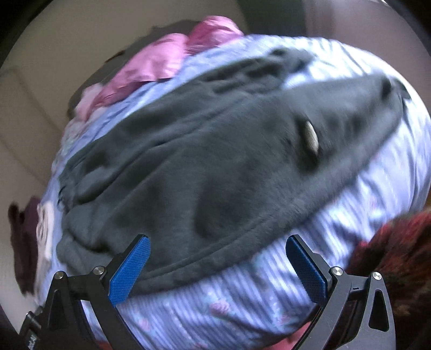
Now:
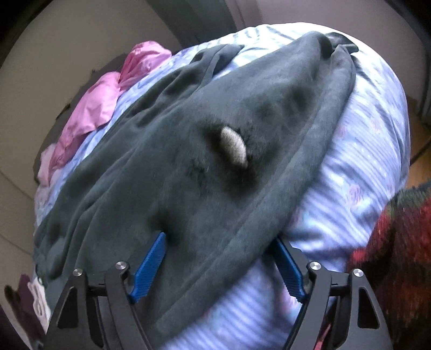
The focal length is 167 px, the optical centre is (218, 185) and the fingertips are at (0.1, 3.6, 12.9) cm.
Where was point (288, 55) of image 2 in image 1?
[357, 86]
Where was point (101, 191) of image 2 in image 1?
[175, 135]
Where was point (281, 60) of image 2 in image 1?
[351, 89]
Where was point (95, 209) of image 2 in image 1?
[171, 147]
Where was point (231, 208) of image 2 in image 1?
[298, 177]
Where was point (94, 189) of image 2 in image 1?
[167, 131]
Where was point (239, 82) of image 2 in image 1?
[318, 94]
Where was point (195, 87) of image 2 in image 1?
[274, 78]
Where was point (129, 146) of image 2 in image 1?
[204, 106]
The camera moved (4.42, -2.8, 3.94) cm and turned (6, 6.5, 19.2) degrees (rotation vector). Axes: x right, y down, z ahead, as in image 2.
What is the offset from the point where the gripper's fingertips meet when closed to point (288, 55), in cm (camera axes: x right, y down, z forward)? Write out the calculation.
Match in image 1: (357, 86)
Lens distortion: too large to triangulate
Estimated depth ≈ 15.1 cm
Right of the camera ≈ 9.1 cm
Down from the camera ≈ -16.8 cm
From the fingertips = (right, down, depth) − fingertips = (9.1, -16.8, 15.1) − (0.1, 3.6, 12.9) = (9.0, -20.4, 2.2) cm
Between the fingers? no
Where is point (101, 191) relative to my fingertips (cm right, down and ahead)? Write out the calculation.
Match in image 1: (175, 135)
Lens distortion: too large to triangulate
Estimated depth ≈ 16.1 cm
Right of the camera ≈ -13.7 cm
Down from the camera ≈ 0.7 cm
From the fingertips = (right, down, depth) − fingertips = (-13.7, 0.7, 16.1) − (0.1, 3.6, 12.9) = (-13.8, -2.9, 3.2) cm
Between the fingers? no
